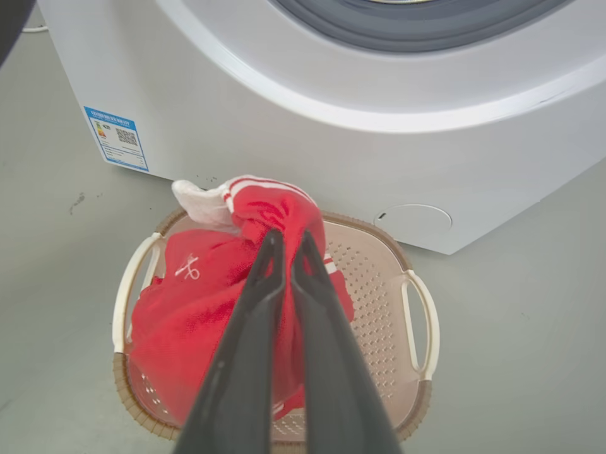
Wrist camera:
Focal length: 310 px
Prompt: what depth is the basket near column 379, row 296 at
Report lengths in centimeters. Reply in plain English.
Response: Seen from the camera, the basket near column 379, row 296 lies at a depth of 42 cm.

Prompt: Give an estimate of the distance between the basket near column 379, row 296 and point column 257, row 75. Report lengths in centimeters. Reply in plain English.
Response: The direct distance between the basket near column 379, row 296 and point column 257, row 75 works out to 31 cm.

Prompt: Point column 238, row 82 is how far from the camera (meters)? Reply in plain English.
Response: Point column 238, row 82 appears at a camera distance of 0.33 m.

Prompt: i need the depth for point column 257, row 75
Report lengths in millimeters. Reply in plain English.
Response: From the lens, point column 257, row 75 is about 330 mm away.

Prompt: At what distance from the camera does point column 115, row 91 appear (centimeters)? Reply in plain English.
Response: The estimated depth of point column 115, row 91 from the camera is 36 cm.

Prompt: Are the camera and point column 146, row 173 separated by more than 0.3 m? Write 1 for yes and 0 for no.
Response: 1

